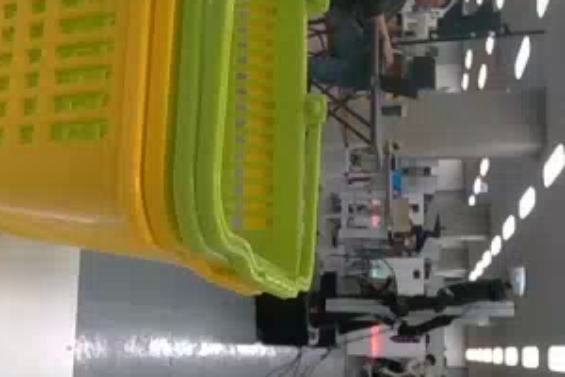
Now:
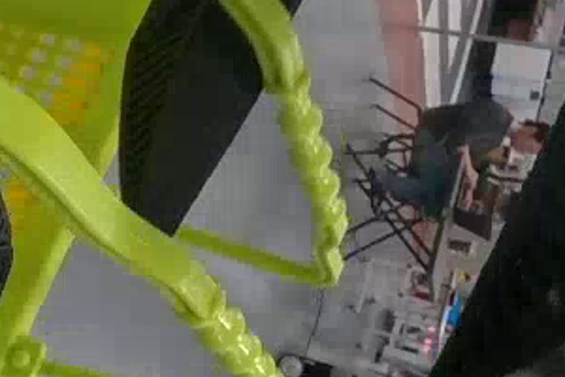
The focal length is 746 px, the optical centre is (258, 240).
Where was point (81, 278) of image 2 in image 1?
hidden
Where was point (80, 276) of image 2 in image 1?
hidden
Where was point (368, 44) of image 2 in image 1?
out of view
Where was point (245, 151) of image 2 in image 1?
hidden
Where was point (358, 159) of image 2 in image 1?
hidden
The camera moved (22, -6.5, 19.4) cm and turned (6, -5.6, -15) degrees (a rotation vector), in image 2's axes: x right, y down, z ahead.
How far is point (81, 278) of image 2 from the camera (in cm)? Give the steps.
Same point in image 1: hidden, so can't triangulate
Depth: about 213.6 cm
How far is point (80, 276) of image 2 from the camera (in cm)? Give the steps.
Same point in image 1: hidden, so can't triangulate
Depth: about 212.5 cm
